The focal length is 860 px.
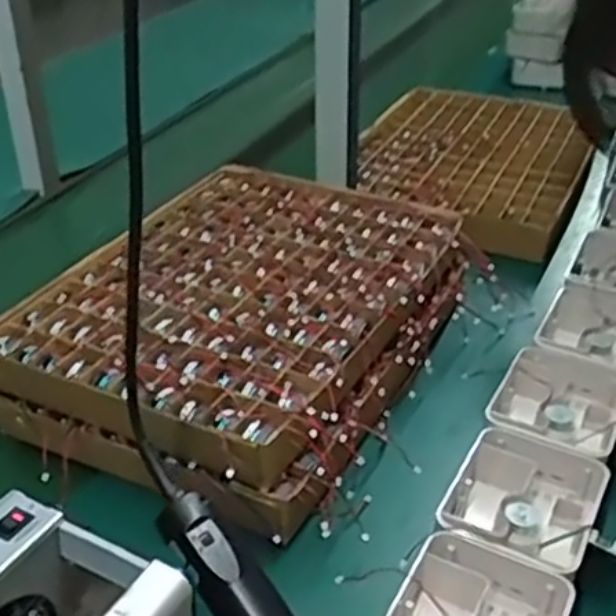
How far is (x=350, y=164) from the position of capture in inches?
38.96

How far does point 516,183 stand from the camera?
1.07 m

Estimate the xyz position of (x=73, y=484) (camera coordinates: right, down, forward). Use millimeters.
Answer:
(-189, 143, 682)

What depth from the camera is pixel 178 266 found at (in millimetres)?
800

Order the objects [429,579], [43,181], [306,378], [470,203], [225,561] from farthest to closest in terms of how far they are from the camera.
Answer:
[43,181] → [470,203] → [306,378] → [429,579] → [225,561]

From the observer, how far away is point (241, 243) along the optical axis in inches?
32.98

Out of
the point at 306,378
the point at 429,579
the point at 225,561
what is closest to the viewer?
the point at 225,561

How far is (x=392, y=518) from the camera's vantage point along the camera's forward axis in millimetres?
674

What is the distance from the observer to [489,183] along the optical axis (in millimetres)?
1071

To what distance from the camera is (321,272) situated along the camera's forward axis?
800 mm

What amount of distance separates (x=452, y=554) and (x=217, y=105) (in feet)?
3.16

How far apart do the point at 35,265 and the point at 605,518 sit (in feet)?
2.72

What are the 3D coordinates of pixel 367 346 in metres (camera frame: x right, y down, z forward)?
(0.047, 0.031, 0.685)

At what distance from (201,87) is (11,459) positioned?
801mm

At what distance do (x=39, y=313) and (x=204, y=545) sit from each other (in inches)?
12.82

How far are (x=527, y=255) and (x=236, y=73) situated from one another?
1.790ft

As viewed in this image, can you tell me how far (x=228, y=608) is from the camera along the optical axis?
1.608ft

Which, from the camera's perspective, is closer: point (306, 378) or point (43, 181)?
point (306, 378)

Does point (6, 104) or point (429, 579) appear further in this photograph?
point (6, 104)

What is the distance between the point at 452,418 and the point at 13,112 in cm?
72.1

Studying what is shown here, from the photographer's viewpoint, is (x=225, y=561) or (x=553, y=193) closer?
(x=225, y=561)

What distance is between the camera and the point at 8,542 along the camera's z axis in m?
0.43

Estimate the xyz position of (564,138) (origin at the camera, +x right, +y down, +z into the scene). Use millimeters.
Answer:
(339, -224, 1175)
